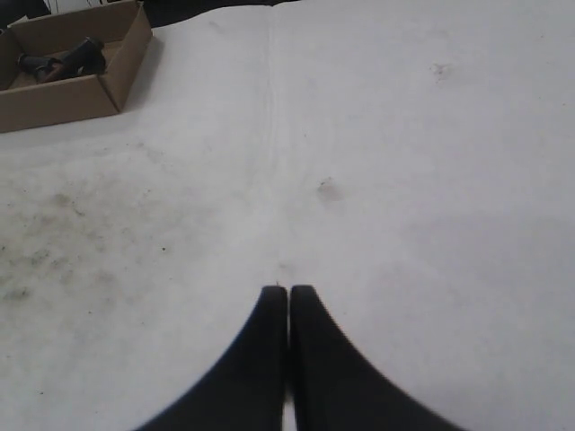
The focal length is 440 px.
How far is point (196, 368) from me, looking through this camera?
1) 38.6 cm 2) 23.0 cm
2)

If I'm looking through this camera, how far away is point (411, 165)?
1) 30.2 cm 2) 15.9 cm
1)

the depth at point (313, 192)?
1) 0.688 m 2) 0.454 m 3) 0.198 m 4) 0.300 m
4)

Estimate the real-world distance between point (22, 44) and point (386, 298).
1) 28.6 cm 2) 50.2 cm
2)

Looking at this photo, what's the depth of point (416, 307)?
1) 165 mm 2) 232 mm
2)

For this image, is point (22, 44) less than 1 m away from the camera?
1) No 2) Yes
2)

